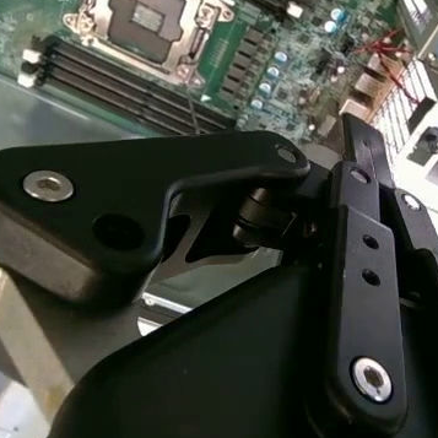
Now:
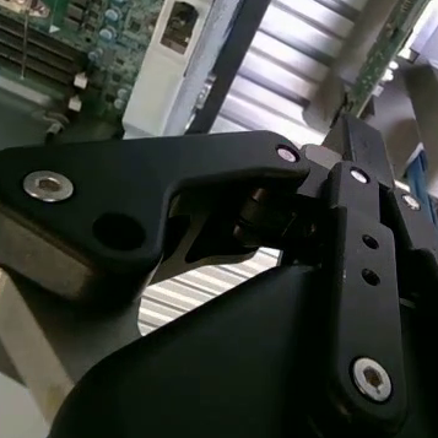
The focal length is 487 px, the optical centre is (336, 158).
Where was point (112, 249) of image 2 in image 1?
on the gripper
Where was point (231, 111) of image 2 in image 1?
hidden
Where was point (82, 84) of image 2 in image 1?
hidden
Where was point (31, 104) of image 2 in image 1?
hidden
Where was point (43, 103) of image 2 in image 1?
hidden
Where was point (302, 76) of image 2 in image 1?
hidden
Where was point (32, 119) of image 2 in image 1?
hidden
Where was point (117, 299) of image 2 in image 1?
on the gripper
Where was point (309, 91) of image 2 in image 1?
hidden
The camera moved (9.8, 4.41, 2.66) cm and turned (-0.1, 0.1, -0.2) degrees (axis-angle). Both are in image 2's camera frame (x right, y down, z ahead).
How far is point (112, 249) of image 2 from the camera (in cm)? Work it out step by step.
Same point in image 1: it moves with the camera, so can't triangulate
Depth ≈ 6.6 cm
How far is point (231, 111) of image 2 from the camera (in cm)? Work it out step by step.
Same point in image 1: hidden, so can't triangulate
Depth ≈ 38.9 cm
